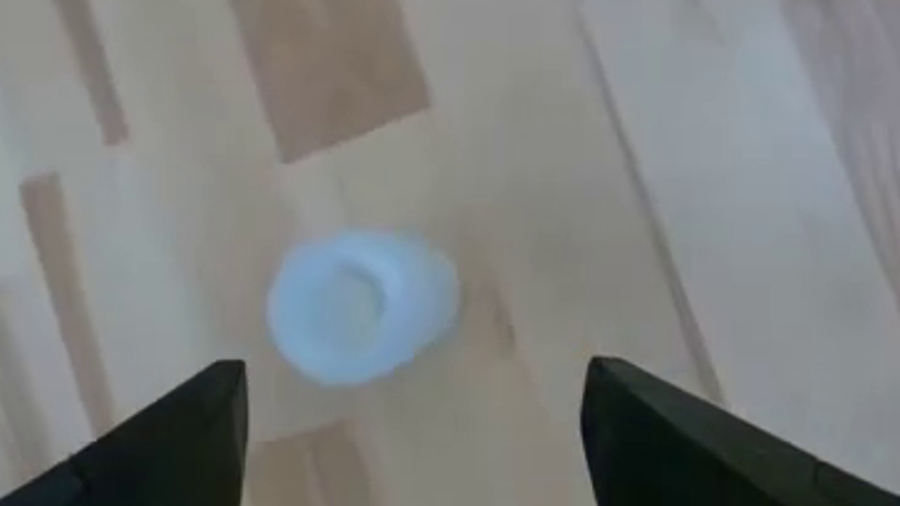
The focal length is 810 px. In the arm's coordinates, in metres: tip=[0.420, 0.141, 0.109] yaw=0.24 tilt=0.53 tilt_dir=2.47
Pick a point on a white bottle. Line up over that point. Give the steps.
White bottle: at (365, 293)
Going straight down, the gripper lands at: (529, 350)
Gap right in the image ≈ -0.024 m
Gap up in the image ≈ 0.014 m
Image right, in the arm's axes = (cos(yaw), sin(yaw)) = (cos(0.24), sin(0.24)) = (0.971, 0.238)
Image up, in the arm's axes = (-sin(yaw), cos(yaw)) = (-0.238, 0.971)
Move = gap right · image right + gap up · image up = -0.024 · (0.971, 0.238) + 0.014 · (-0.238, 0.971) = (-0.027, 0.008) m
Target = tip + move = (0.420, 0.141) + (-0.027, 0.008) = (0.393, 0.149) m
Distance to move = √((-0.027)² + 0.008²) = 0.028 m
Lined up already (within 0.02 m)? 0.028 ≥ 0.02, so no
